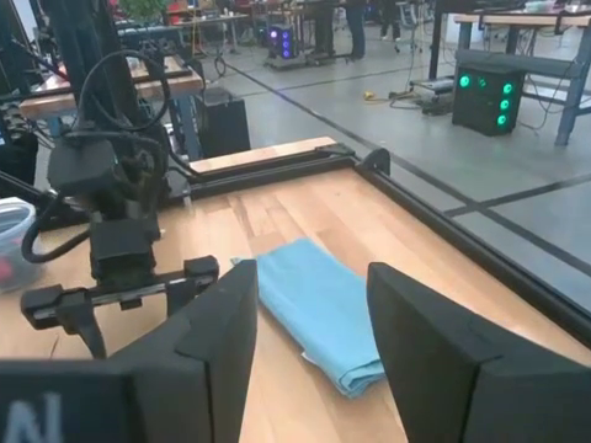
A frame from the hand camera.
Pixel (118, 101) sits 1.4 feet from the camera.
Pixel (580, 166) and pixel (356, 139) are 5.0 feet apart.
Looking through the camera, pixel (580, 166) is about 8.3 feet away.
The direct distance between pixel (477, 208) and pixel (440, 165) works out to 2.0 feet.
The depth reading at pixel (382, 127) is 11.5 feet.
